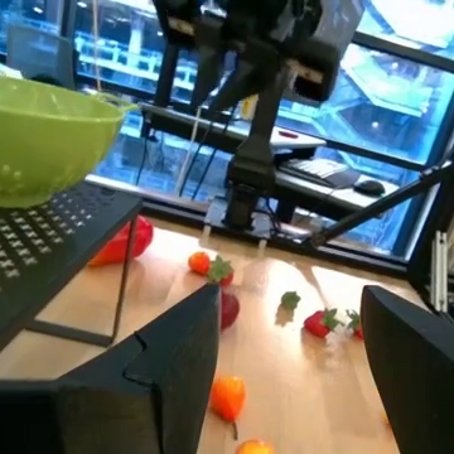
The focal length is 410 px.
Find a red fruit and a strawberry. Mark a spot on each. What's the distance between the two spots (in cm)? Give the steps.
Red fruit: at (230, 303), depth ≈ 46.4 cm
Strawberry: at (322, 322), depth ≈ 50.9 cm
Offset across the image ≈ 11.7 cm
Depth offset = 50.9 − 46.4 = 4.5 cm
Straight-line distance = √(offset across the image² + depth offset²) = √(11.7² + 4.5²) = 12.5 cm
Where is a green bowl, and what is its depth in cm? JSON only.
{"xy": [9, 136], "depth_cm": 21.3}
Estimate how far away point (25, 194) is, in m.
0.256
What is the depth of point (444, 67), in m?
3.249
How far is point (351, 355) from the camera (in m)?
0.497
